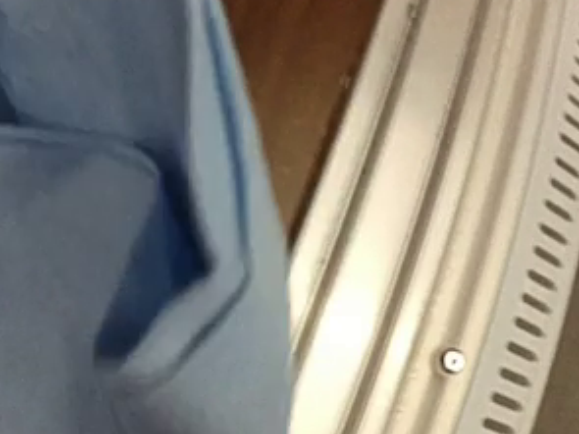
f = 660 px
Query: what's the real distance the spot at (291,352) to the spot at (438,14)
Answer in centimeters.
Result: 15.8 cm.
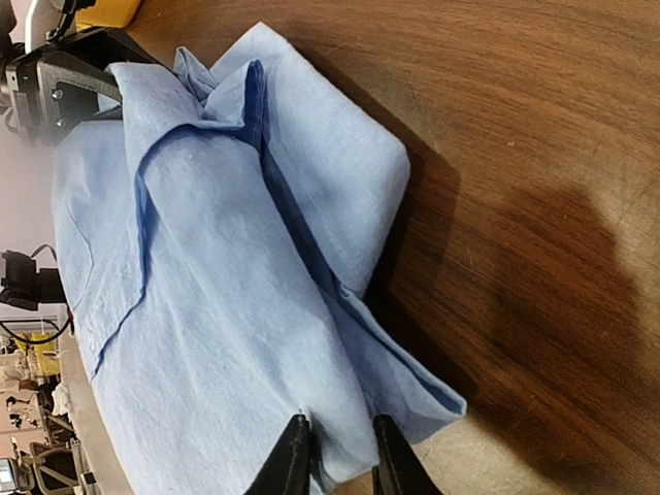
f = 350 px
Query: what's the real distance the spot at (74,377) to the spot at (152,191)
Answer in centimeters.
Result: 71.1 cm.
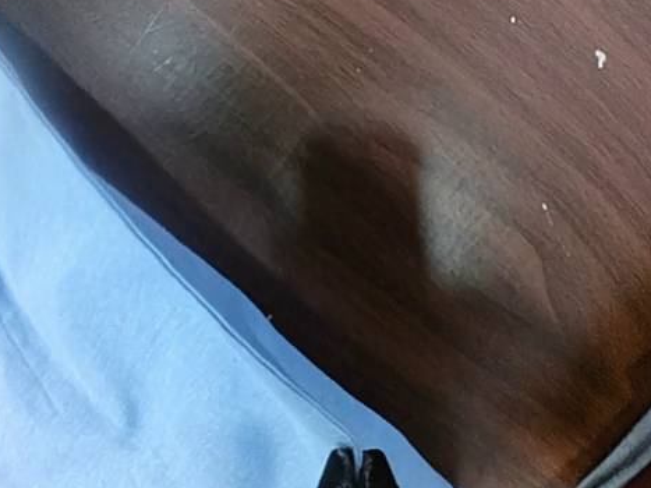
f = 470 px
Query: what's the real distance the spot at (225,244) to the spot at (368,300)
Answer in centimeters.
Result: 4.7 cm.
